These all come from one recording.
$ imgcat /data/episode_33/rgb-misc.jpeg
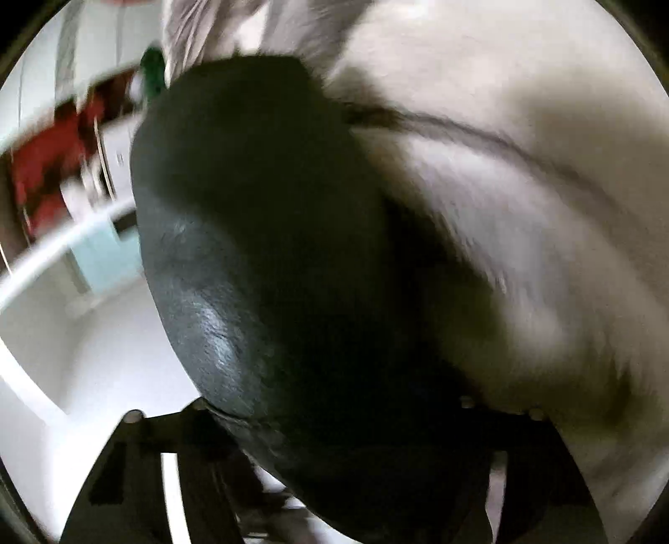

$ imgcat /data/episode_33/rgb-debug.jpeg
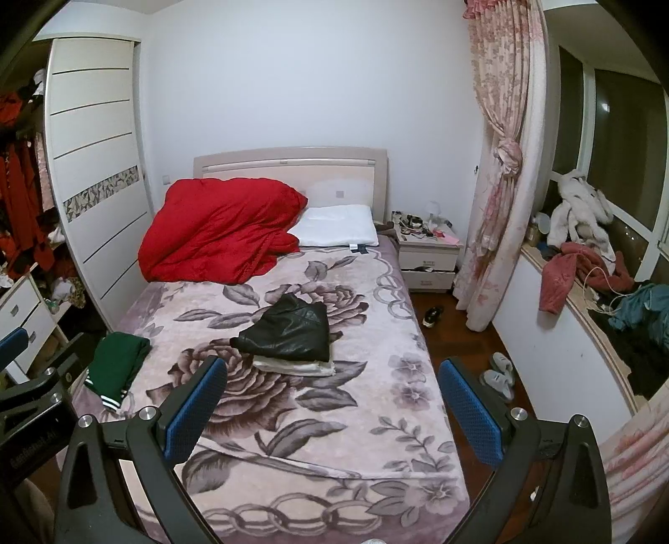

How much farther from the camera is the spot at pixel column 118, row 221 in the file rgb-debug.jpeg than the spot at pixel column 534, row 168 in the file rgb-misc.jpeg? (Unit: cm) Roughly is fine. 164 cm
